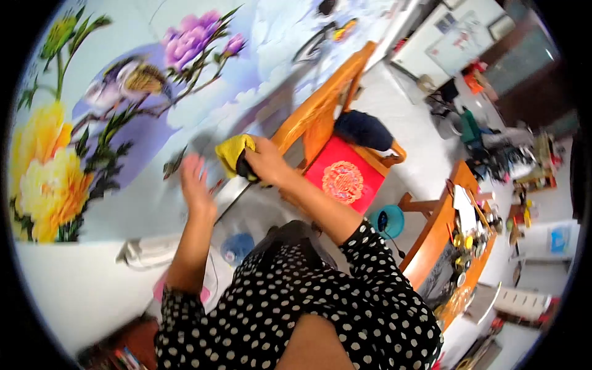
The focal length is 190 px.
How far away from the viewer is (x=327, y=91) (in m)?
0.46

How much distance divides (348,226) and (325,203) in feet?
0.21

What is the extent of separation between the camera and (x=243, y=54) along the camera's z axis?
0.37 meters

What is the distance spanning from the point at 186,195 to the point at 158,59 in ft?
0.86

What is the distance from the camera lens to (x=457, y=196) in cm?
76.8

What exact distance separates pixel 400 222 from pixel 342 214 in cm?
122.7

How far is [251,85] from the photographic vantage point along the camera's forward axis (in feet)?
1.64

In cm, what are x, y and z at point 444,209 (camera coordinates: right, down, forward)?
(78.3, 18.4, 76.5)

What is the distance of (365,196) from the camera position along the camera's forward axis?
1037mm

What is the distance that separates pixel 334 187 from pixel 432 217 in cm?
57.9

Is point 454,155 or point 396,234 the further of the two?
point 454,155

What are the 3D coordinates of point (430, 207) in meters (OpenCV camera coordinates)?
(0.767, 0.184, 0.874)

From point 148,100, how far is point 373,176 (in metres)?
1.09

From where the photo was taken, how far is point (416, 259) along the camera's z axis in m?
0.72

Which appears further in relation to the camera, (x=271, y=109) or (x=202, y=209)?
(x=271, y=109)

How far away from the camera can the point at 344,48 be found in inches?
30.46

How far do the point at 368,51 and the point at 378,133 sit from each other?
1.462 feet

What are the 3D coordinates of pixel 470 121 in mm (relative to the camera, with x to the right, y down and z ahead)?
(2057, -629, 1457)

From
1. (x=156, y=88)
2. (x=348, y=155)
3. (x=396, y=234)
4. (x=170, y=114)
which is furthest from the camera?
(x=396, y=234)

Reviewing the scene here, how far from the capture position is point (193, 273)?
30.1cm

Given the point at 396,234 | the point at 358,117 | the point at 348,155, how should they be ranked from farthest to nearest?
1. the point at 396,234
2. the point at 348,155
3. the point at 358,117

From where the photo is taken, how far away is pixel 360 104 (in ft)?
4.64

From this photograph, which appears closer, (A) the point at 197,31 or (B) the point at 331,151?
(A) the point at 197,31
